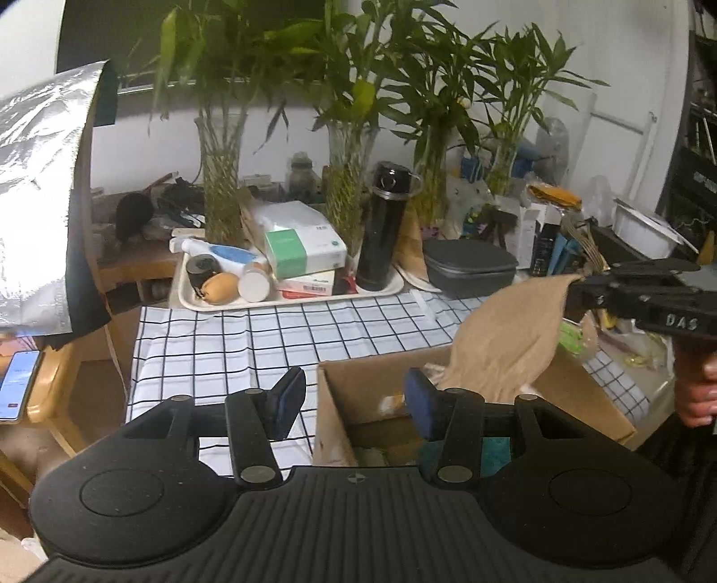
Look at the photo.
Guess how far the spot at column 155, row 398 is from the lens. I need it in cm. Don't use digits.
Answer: Thirty-seven centimetres
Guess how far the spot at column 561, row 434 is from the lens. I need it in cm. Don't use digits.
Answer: Seven centimetres
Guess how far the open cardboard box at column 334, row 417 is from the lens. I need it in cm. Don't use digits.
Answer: Twenty-two centimetres
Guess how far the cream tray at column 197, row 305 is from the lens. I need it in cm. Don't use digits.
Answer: Fifty-three centimetres
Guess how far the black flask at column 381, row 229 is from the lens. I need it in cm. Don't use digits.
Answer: Fifty-nine centimetres
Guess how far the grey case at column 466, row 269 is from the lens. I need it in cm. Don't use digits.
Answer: Sixty-three centimetres
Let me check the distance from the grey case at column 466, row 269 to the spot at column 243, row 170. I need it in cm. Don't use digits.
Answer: Eighty-five centimetres
